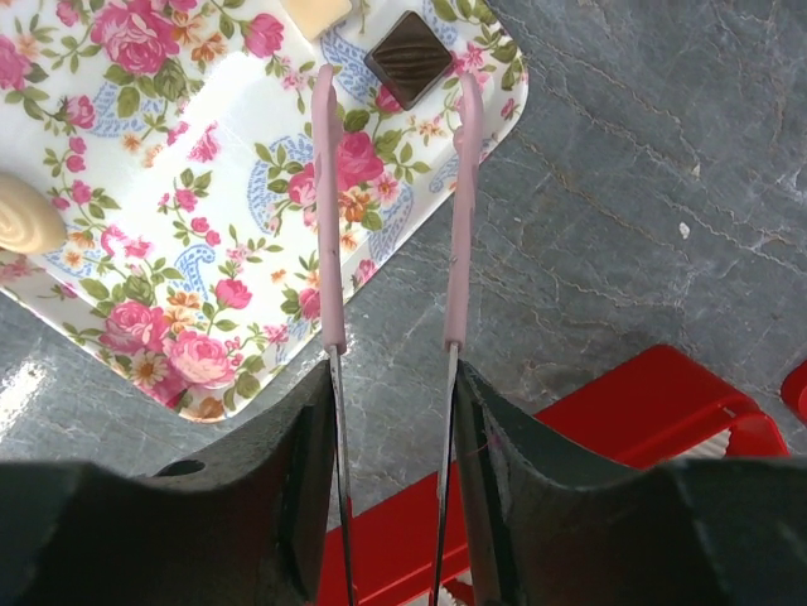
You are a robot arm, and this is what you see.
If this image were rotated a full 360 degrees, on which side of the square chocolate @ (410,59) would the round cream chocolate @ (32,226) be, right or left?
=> left
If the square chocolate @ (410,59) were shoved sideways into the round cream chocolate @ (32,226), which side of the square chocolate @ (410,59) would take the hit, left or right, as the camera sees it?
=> left
